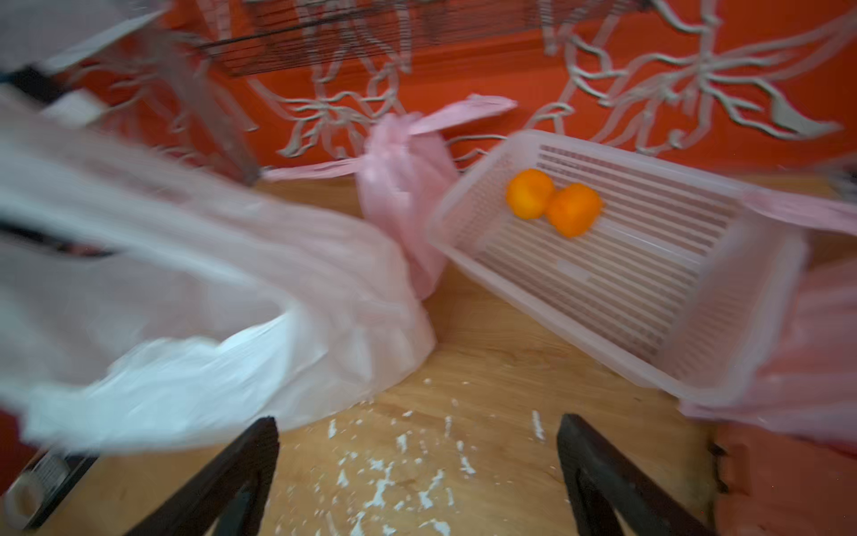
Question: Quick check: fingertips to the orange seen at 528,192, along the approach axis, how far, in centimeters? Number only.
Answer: 40.1

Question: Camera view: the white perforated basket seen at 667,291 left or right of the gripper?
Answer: right

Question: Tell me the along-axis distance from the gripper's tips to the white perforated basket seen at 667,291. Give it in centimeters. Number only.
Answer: 27.7

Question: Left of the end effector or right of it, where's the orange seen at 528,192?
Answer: right

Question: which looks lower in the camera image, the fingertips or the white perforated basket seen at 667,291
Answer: the fingertips

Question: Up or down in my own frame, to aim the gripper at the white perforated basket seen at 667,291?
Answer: down

